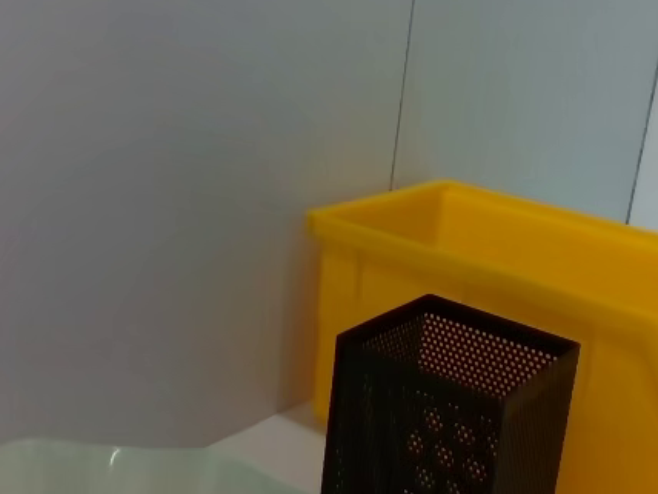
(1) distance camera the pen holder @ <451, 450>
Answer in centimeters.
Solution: 33.7 centimeters
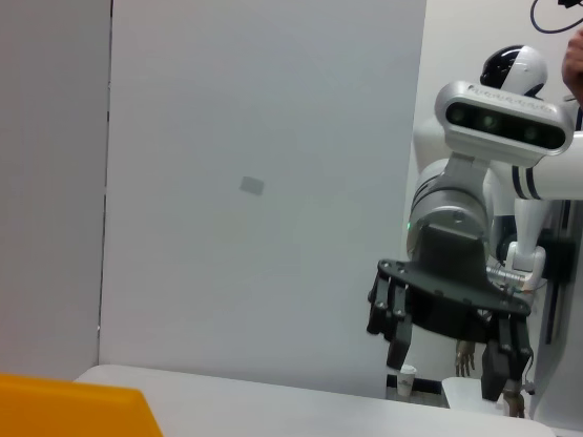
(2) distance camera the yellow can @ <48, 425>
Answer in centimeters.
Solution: 51.5 centimeters
